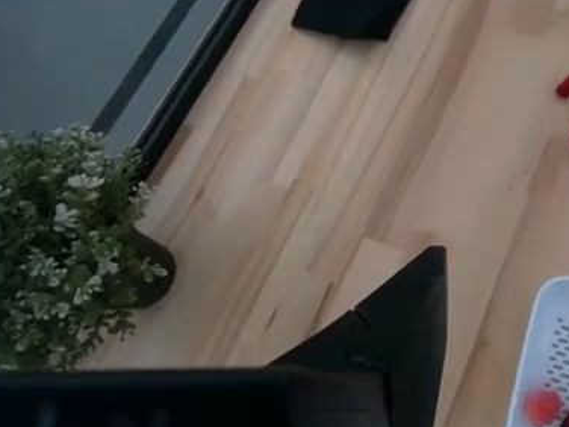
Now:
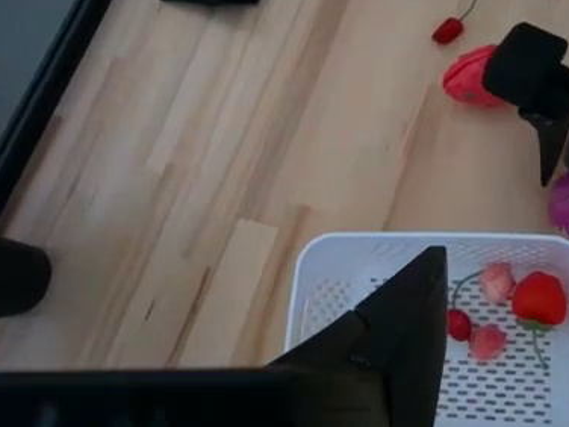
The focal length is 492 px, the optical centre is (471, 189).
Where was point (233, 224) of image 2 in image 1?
[358, 243]
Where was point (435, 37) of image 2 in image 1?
[557, 91]
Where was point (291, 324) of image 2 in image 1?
hidden
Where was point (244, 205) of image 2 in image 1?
[369, 226]
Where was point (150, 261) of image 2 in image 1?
[274, 269]
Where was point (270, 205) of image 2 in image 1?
[394, 228]
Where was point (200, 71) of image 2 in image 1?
[329, 97]
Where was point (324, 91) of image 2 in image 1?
[449, 128]
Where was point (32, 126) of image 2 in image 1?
[166, 130]
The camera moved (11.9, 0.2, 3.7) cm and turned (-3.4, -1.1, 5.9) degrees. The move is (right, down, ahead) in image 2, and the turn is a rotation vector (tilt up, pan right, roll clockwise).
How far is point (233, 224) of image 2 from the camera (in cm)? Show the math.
In image 1: (358, 243)
Lens distortion: small
Corrected for the turn = (358, 243) rotated by (3.4, 1.1, -5.9) degrees = (373, 224)
Parallax in x = 373 − 233 = 140 px
Pixels from centre = 373 − 471 = -98 px
Depth = (focal length × move right − pixels from centre × move ahead) / parallax = (492 × 11.9 − (-98) × 3.7) / 140 = (5854.8 − (-362.6)) / 140 = 6217.4 / 140 = 44.4 cm
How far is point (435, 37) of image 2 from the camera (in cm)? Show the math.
In image 1: (557, 91)
Lens distortion: small
Corrected for the turn = (557, 91) rotated by (3.4, 1.1, -5.9) degrees = (556, 51)
Parallax in x = 556 − 435 = 121 px
Pixels from centre = 556 − 471 = 85 px
Depth = (focal length × move right − pixels from centre × move ahead) / parallax = (492 × 11.9 − 85 × 3.7) / 121 = (5854.8 − 314.5) / 121 = 5540.3 / 121 = 45.8 cm
